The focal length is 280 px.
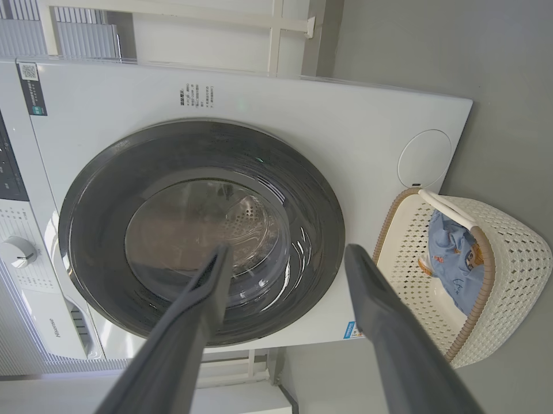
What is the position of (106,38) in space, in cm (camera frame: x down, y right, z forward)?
(-62.2, -62.8, 102.9)

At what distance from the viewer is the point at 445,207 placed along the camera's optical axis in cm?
37.4

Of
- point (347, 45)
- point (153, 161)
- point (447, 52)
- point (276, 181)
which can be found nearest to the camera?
point (153, 161)

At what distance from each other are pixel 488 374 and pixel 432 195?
32.6 cm

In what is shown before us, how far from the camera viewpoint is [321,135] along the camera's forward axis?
453 millimetres

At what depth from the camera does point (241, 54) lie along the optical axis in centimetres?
113.9

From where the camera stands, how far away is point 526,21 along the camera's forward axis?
397 mm

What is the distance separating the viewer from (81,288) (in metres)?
0.477

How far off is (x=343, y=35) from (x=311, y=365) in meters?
1.399

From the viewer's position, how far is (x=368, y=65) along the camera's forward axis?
85.6 cm

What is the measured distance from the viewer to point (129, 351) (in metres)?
0.591

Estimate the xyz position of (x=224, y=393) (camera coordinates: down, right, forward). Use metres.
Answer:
(1.175, -0.329, 1.785)

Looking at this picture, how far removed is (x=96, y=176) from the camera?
0.381 m

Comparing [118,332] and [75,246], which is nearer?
[75,246]

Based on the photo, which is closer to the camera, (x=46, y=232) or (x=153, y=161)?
(x=153, y=161)

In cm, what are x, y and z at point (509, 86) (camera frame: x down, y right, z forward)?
(-18.9, 36.4, 43.0)

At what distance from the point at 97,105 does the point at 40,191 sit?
168mm

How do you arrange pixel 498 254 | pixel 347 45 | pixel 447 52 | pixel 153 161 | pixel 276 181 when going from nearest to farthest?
pixel 498 254
pixel 153 161
pixel 276 181
pixel 447 52
pixel 347 45

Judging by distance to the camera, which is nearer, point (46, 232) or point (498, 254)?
point (498, 254)

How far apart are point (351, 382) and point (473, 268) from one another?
0.742 metres

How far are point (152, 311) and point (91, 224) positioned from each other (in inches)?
8.28

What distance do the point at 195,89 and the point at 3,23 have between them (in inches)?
44.44

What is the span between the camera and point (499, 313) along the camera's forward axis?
0.352 m
